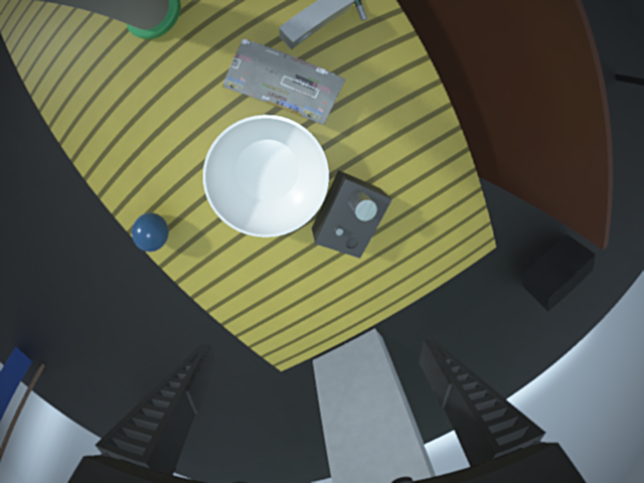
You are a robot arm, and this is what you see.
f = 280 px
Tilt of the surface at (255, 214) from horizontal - 43°
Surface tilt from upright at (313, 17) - 89°
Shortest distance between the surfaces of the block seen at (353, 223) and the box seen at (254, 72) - 81 millimetres
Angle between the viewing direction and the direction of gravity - 29°
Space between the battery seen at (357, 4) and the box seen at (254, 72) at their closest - 106 millimetres
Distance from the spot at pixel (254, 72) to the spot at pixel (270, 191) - 188 millimetres
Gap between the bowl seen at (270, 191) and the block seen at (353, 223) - 17 millimetres
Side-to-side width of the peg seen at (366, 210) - 30 millimetres
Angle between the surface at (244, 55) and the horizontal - 0°
